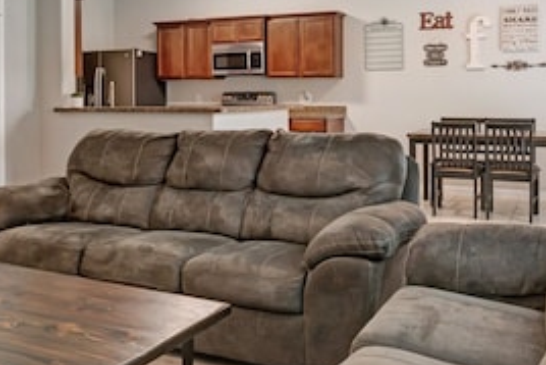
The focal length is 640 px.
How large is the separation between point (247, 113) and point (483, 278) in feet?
9.72

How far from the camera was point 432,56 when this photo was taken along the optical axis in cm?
703

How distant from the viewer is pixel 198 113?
4.54 meters

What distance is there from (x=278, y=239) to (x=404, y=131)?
451 cm

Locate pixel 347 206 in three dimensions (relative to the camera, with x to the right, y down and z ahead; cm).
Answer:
(35, 10, 305)

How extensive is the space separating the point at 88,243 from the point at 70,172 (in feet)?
2.72

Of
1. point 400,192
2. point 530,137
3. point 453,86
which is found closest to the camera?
point 400,192

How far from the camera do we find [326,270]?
8.19ft

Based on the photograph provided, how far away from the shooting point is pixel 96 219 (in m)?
3.51

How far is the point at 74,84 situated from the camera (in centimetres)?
565

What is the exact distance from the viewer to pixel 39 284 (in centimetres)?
247

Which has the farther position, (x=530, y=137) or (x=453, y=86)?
(x=453, y=86)

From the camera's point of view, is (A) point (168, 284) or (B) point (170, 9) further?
(B) point (170, 9)

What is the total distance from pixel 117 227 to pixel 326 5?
4.89m

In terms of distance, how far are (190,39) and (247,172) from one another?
5.14 m

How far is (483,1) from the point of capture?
6700 millimetres

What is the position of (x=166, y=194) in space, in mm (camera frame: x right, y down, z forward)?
(-578, 54, 3465)

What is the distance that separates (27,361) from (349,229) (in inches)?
48.3

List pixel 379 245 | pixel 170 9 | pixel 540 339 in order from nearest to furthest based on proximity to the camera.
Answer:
pixel 540 339
pixel 379 245
pixel 170 9

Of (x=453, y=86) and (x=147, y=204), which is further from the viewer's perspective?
(x=453, y=86)

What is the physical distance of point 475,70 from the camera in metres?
6.85

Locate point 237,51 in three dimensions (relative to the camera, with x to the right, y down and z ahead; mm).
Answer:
(-443, -1630, 7742)

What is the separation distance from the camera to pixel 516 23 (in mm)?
6607
